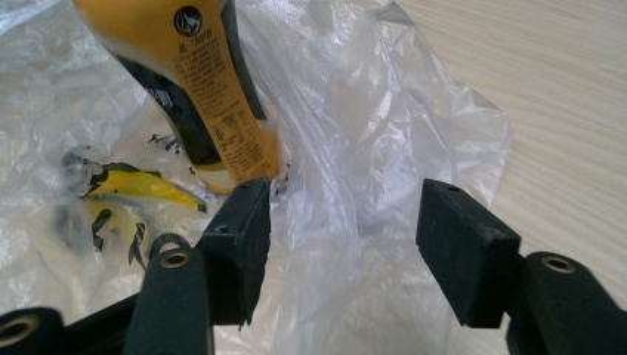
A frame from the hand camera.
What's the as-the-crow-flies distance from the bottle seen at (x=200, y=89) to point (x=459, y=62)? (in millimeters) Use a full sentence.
The actual distance between the bottle seen at (x=200, y=89) and point (x=459, y=62) is close to 206 millimeters.
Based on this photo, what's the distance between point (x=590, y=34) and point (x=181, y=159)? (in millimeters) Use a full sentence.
distance from point (x=590, y=34) to point (x=181, y=159) is roughly 329 millimeters
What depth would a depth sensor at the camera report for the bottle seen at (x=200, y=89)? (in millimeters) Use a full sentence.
The bottle seen at (x=200, y=89) sits 146 millimeters from the camera.
